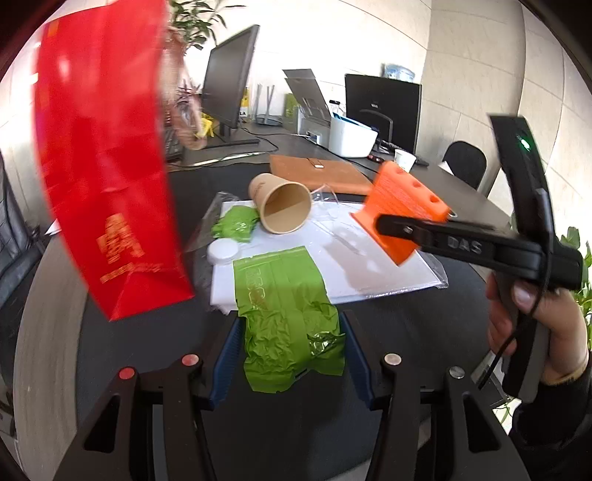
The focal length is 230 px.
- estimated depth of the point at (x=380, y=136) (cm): 88.1
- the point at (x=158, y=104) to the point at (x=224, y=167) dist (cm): 41.6
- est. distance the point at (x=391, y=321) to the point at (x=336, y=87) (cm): 172.5
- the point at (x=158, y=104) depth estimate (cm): 10.5
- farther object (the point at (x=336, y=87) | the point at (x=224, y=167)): point at (x=336, y=87)
